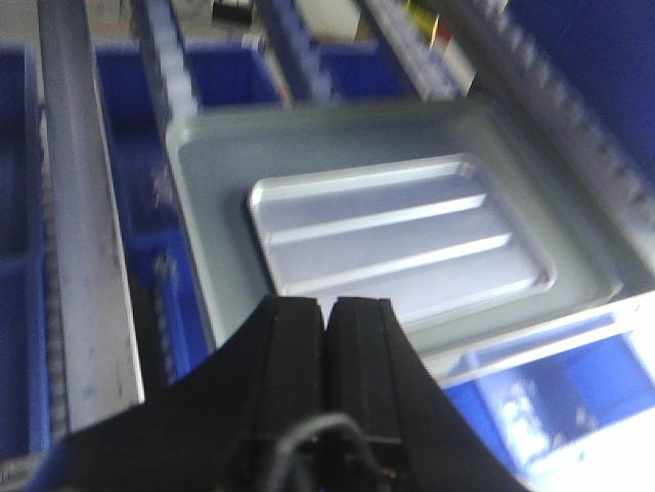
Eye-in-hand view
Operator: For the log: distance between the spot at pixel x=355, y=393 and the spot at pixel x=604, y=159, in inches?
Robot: 20in
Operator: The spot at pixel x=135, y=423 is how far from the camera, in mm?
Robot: 64mm
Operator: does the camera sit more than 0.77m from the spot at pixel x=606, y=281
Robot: nope
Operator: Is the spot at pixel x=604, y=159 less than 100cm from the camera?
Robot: yep
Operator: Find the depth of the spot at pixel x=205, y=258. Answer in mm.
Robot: 324mm
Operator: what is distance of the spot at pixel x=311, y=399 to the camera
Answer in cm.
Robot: 8cm
